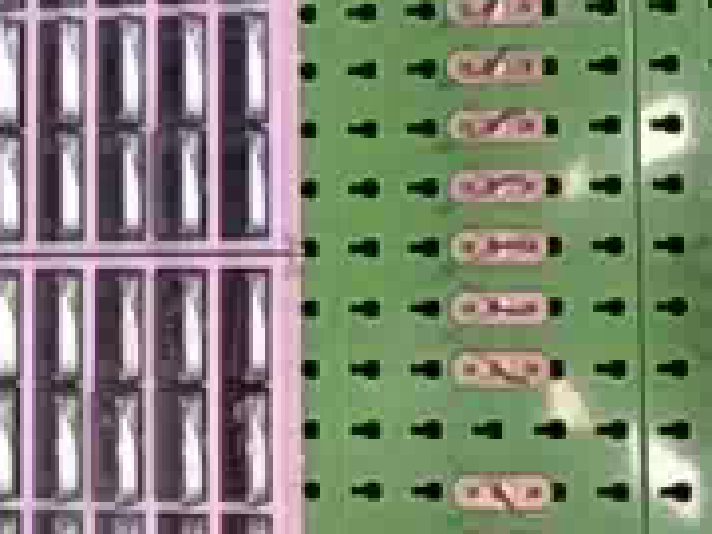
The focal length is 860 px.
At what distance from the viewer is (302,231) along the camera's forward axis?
71.4 cm

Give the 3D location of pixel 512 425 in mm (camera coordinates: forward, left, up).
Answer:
(712, -126, -128)

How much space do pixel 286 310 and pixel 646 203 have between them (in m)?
0.313

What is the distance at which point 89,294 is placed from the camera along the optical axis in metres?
0.565

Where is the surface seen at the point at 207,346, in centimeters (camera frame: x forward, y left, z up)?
(56.1, 9.8, -5.2)

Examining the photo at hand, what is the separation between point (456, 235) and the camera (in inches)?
28.03

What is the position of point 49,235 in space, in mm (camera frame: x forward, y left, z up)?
(571, 209, 22)

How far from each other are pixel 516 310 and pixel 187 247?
28.9cm

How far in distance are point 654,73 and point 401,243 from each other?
25.0cm

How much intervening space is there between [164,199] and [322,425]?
251 millimetres

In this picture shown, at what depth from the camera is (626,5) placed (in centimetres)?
70.8

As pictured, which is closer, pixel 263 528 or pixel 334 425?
pixel 263 528

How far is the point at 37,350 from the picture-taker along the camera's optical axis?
565mm

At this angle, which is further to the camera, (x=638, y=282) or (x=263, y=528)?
(x=638, y=282)

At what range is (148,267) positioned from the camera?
0.561 m

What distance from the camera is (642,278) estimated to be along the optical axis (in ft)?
2.328

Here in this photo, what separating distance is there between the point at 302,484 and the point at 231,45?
361 millimetres

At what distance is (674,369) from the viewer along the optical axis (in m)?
0.728

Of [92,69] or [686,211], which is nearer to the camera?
[92,69]

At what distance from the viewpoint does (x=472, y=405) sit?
28.05 inches

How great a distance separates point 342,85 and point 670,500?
1.411ft
